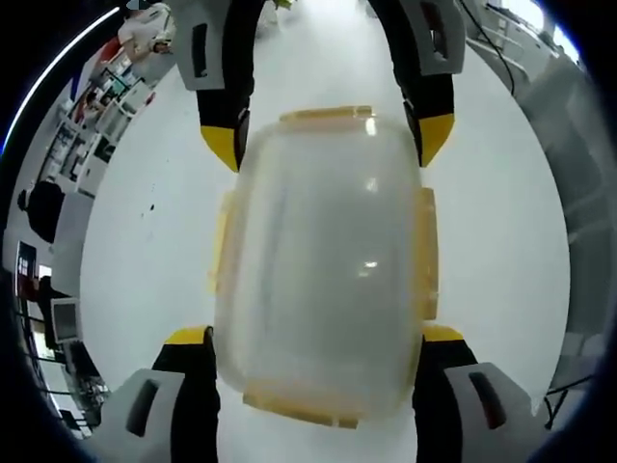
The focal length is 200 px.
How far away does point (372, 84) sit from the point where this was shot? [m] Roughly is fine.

~0.21 m

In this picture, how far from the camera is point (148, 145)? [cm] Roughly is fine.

~33 cm

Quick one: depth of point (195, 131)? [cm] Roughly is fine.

~27 cm

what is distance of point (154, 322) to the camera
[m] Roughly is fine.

~0.20 m

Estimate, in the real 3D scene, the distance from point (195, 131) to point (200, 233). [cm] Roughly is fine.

~20 cm

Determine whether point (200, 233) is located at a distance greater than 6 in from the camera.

yep

